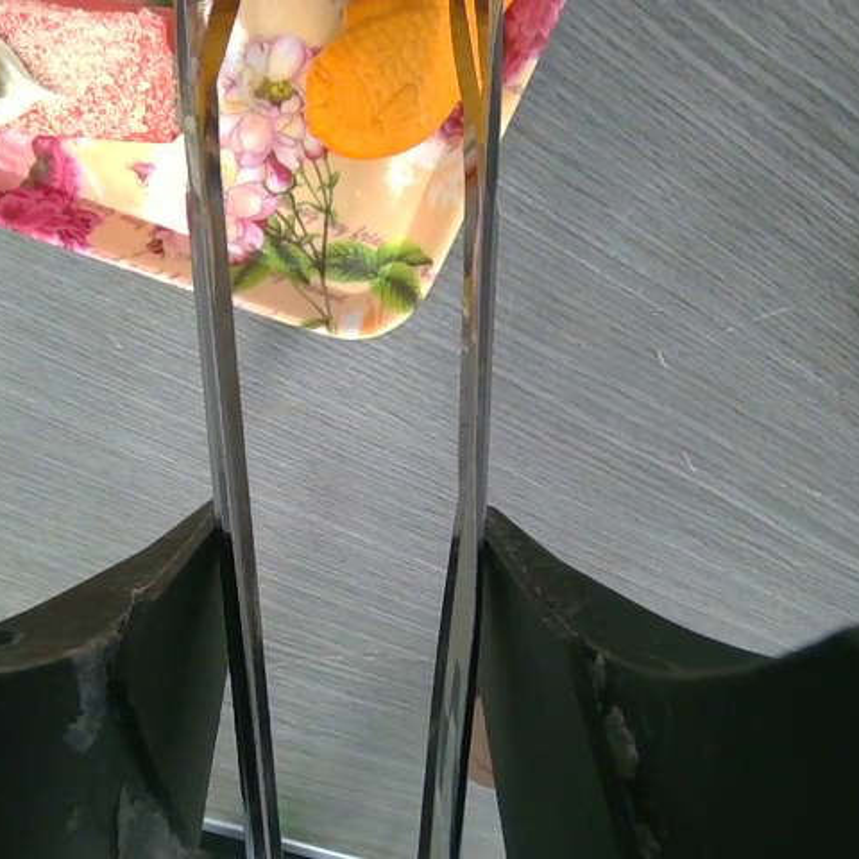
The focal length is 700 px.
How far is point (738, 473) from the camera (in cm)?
26.9
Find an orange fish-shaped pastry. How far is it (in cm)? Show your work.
Location: (385, 79)
Opposite edges: (308, 79), (457, 79)
Span in the image = 457 − 308 = 149 px
True span ≈ 3.7 cm
Distance from the camera = focal length × true span ÷ span in the image = 700 × 3.7 ÷ 149 = 17.4 cm
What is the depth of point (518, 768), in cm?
8.9
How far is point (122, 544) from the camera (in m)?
0.27
